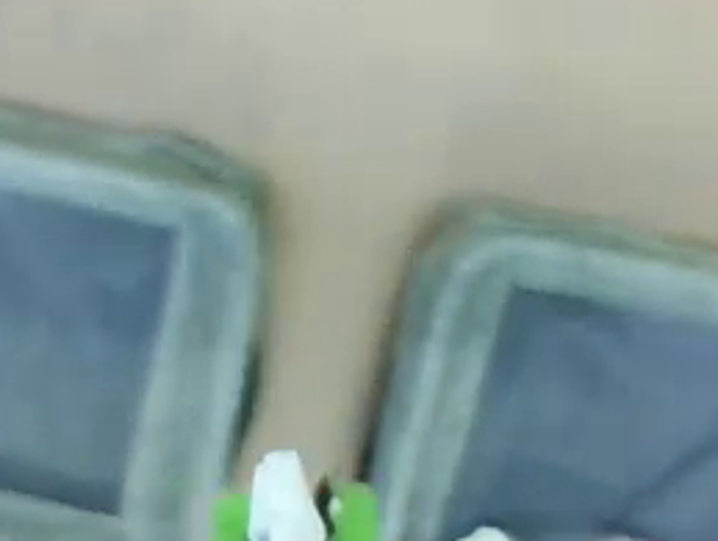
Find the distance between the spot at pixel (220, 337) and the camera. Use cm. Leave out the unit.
40.9
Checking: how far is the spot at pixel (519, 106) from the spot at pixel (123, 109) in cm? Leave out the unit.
18.1
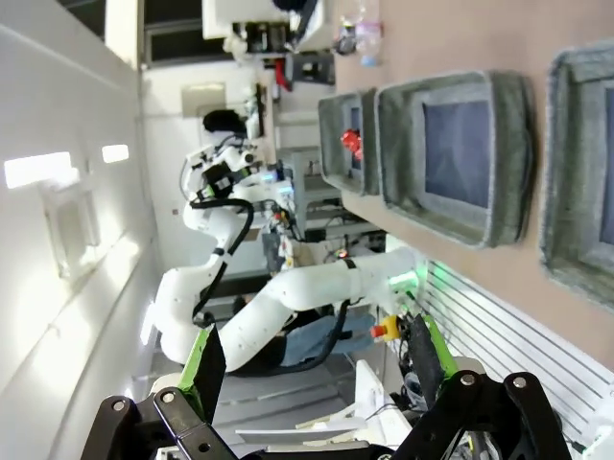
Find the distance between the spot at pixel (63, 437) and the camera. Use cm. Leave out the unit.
179.3
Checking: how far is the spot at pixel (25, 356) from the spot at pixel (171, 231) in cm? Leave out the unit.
470.6
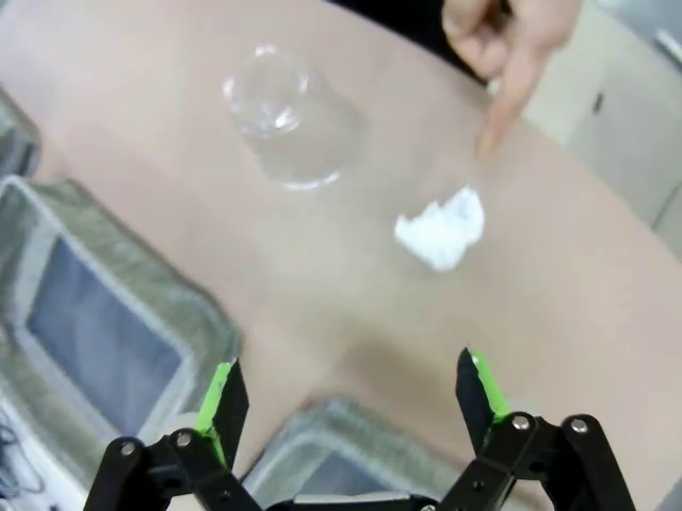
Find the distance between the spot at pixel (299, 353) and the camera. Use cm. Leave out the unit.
31.5
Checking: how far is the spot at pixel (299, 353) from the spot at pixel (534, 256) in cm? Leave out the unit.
20.7
